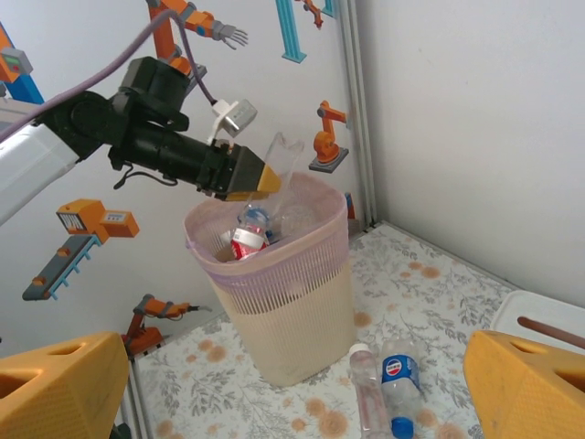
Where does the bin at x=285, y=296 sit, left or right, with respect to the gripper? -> left
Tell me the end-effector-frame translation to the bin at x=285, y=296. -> 1.2 cm left; 26.3 cm down; 35.3 cm forward
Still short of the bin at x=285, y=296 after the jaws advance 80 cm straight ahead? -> no
